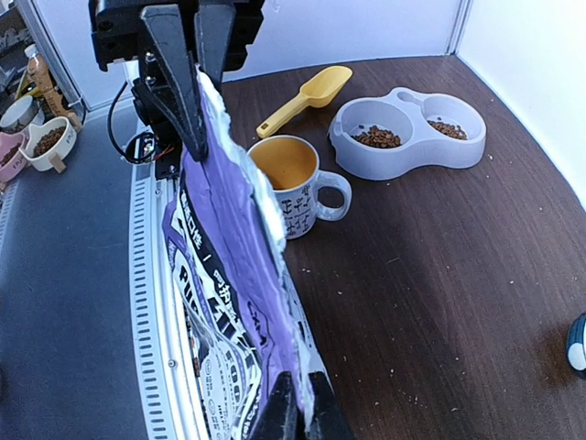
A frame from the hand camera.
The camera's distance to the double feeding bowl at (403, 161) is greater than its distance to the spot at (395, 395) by 0.148m.
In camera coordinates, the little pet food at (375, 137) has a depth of 0.507m.
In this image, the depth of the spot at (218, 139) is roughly 0.117m.
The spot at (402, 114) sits 0.502m from the camera.
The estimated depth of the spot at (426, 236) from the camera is 0.431m.
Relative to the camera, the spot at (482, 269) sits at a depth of 0.399m.
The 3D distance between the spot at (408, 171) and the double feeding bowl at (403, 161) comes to 0.033m.
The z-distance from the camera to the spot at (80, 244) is 0.431m.
